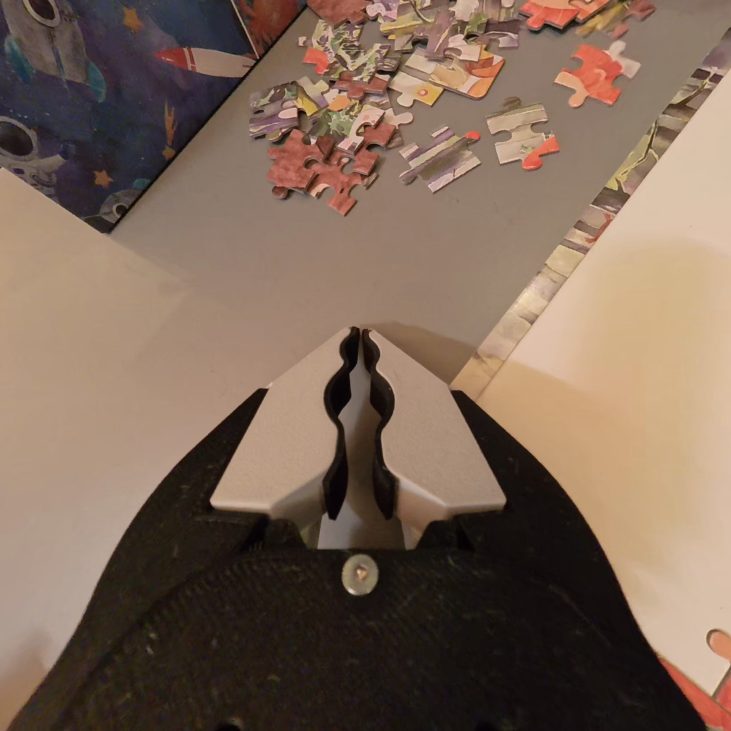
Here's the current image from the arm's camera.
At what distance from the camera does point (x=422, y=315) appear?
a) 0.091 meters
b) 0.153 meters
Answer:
b
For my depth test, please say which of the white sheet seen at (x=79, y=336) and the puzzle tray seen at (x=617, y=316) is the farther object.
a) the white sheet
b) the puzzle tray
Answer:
a
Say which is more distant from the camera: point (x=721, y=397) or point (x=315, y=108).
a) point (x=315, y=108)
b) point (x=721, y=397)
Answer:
a
